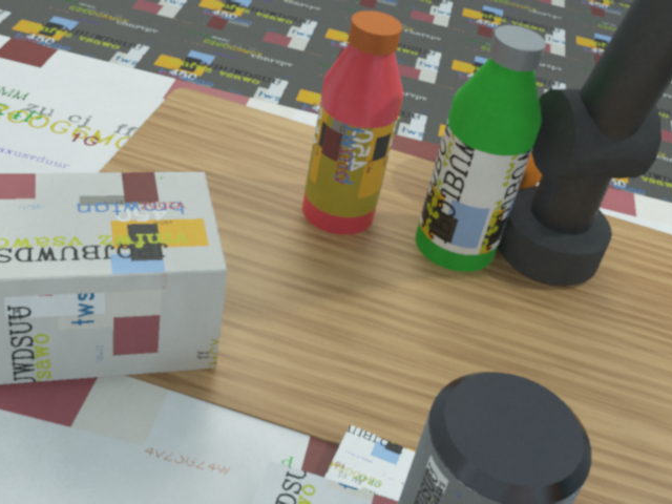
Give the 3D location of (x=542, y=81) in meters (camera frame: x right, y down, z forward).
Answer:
(0.549, -0.454, 2.431)

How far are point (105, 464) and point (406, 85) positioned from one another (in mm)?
1934

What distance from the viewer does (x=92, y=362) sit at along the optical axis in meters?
0.478

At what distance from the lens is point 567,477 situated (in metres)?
0.275

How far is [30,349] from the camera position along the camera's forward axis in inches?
18.16

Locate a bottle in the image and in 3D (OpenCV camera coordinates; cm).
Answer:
(355, 127), at (1.2, -7.5, 55.6)

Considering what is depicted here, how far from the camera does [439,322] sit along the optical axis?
560 mm

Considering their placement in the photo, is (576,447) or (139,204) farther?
(139,204)

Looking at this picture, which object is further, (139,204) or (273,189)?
(273,189)

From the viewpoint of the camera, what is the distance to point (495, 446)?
11.00 inches

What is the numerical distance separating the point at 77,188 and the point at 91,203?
1.4cm

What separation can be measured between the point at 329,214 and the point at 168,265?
16.9cm

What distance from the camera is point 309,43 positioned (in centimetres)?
237.2

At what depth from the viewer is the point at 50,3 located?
2304 millimetres

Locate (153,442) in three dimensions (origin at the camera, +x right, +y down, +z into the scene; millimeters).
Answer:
(-91, 95, 463)

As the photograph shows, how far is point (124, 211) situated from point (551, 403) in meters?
0.265

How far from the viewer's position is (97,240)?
0.459 meters
